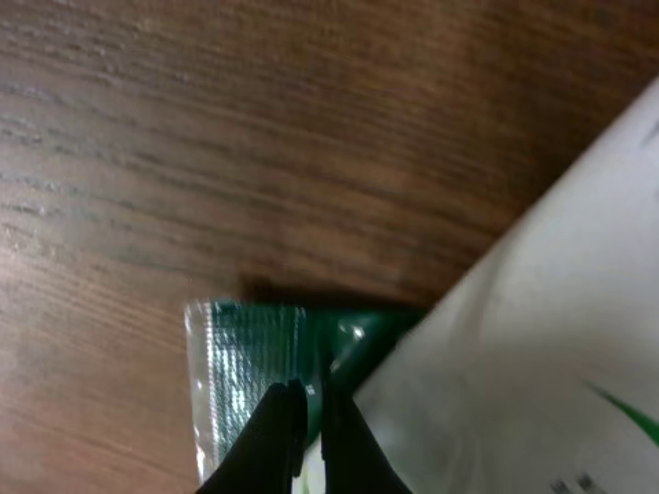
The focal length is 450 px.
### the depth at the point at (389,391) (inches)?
3.8 in.

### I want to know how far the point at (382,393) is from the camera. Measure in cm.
9.7 cm.

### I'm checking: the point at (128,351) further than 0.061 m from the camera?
Yes.

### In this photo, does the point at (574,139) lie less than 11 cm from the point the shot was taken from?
Yes.

